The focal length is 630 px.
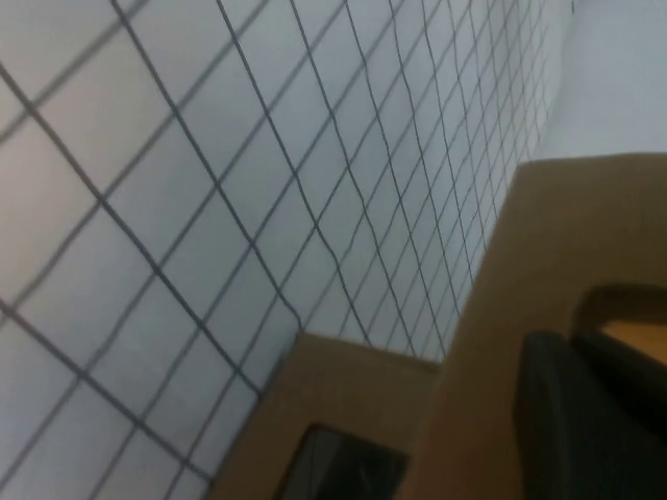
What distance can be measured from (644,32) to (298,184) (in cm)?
75.8

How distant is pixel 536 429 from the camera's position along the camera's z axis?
4.04 inches

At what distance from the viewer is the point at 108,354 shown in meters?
0.240

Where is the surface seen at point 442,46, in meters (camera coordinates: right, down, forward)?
(0.093, -0.168, 0.503)

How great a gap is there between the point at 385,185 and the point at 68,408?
0.273 meters

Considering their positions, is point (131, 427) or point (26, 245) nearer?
point (26, 245)

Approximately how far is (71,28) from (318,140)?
168 millimetres

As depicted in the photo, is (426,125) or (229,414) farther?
(426,125)

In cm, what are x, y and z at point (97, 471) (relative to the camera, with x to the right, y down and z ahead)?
(-8.7, 8.2, 24.4)

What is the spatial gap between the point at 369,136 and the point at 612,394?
1.117 ft

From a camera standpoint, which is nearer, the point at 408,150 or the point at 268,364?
the point at 268,364

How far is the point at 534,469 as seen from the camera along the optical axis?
0.103 m

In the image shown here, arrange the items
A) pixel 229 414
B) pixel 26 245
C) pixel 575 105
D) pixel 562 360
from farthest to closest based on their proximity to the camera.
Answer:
pixel 575 105 → pixel 229 414 → pixel 26 245 → pixel 562 360

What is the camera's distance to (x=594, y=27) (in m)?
0.911

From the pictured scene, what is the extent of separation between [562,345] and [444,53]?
1.473 feet

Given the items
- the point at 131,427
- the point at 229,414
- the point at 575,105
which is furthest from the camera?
the point at 575,105

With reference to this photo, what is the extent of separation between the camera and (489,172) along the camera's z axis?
2.237ft

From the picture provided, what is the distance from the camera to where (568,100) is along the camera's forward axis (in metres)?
0.863

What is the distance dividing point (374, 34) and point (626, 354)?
0.334 m

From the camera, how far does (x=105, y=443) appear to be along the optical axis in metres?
0.245

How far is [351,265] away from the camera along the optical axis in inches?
16.23

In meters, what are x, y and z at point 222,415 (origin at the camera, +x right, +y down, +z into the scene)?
(-0.051, 0.079, 0.314)

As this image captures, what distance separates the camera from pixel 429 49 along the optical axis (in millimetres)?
480
